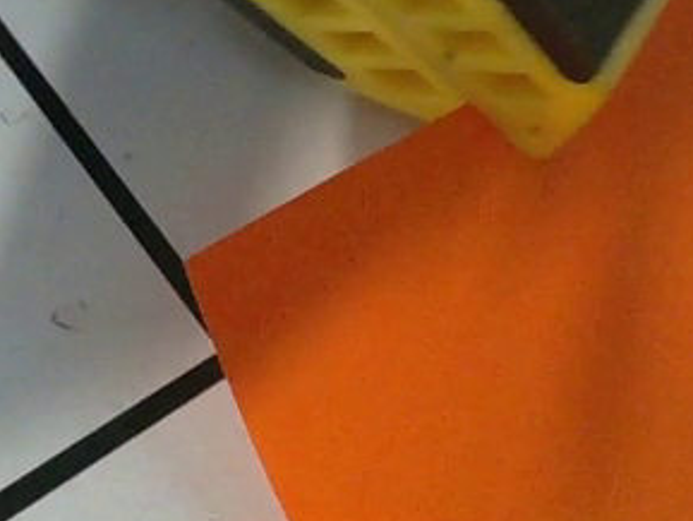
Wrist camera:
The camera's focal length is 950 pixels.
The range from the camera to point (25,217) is 14.2 centimeters.
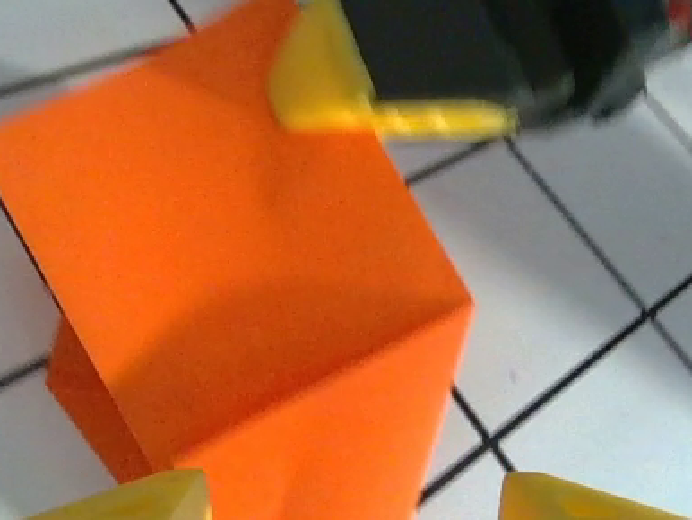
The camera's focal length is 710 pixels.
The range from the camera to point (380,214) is 19.5 centimeters.
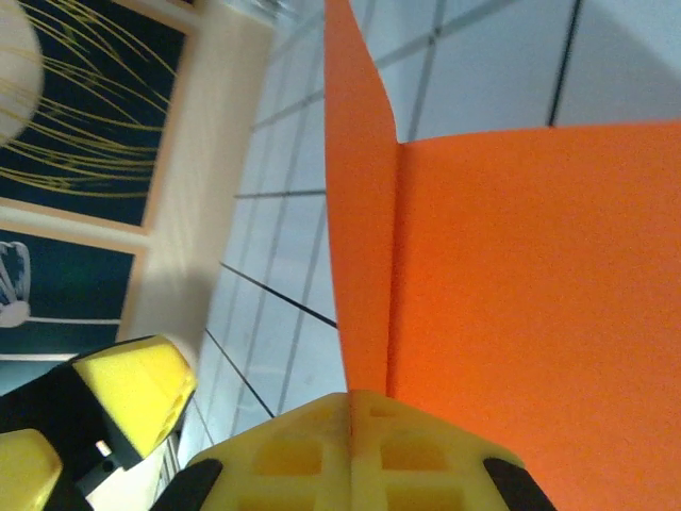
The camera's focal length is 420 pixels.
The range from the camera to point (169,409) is 19.2 centimeters.
